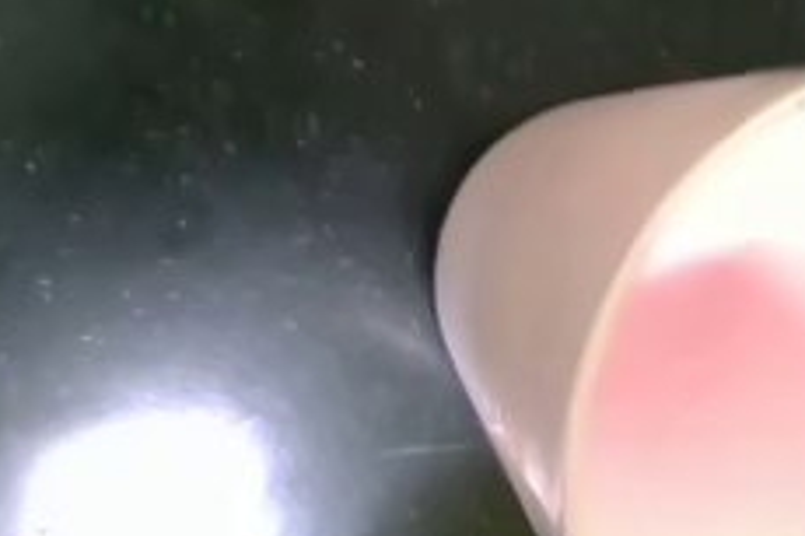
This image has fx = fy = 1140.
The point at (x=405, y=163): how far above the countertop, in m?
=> 0.000
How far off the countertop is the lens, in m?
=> 0.182
